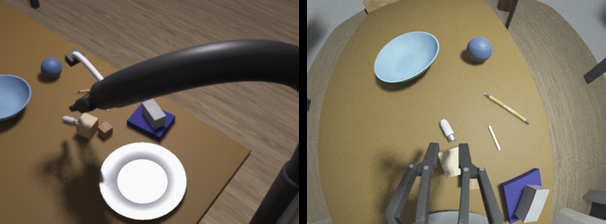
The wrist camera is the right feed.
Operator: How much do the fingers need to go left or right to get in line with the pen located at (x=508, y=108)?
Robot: It's 4.9 inches right.
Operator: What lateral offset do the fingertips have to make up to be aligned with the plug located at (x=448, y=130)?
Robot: I'd say 0.3 inches left.
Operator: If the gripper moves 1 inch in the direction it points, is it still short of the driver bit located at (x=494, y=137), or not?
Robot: Yep
